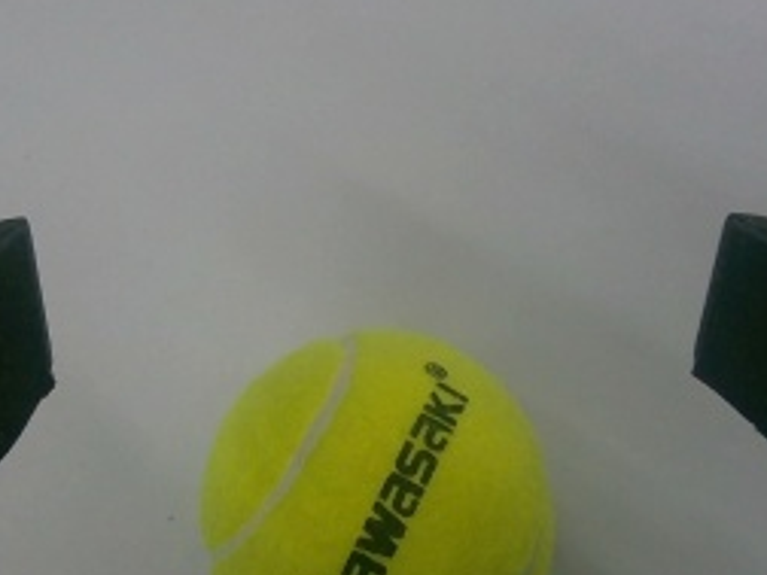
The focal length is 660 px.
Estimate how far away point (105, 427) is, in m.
0.183
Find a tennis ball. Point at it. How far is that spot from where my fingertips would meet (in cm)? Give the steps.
Where the fingertips would meet: at (376, 290), depth ≈ 11.2 cm
Tennis ball: at (375, 515), depth ≈ 9.9 cm
Ahead = object depth - fingertip depth = 9.9 - 11.2 = -1.3 cm
Right of the fingertips ≈ -0.1 cm
Down from the fingertips ≈ 3.3 cm
Straight-line distance = sqrt(ahead^2 + right^2 + down^2) = sqrt((-1.3)^2 + (-0.1)^2 + 3.3^2) = 3.5 cm
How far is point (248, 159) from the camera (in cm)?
21.1
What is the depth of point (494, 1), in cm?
21.5
